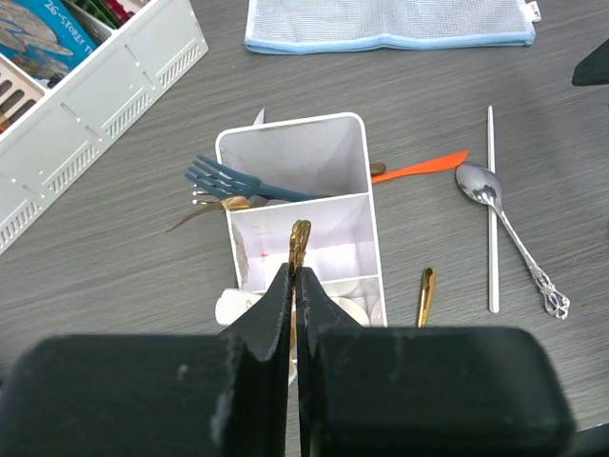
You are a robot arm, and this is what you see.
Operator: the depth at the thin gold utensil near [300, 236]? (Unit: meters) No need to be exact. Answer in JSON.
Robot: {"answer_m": 0.16}
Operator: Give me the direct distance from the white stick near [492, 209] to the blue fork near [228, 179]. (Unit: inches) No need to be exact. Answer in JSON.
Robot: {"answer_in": 10}
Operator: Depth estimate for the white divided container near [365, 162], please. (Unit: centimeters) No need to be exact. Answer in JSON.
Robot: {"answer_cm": 24}
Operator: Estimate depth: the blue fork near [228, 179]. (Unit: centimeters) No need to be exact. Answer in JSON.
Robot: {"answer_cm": 23}
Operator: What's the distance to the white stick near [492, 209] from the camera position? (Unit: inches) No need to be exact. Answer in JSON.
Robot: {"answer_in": 14}
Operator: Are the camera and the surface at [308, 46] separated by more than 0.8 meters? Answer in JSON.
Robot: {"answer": false}
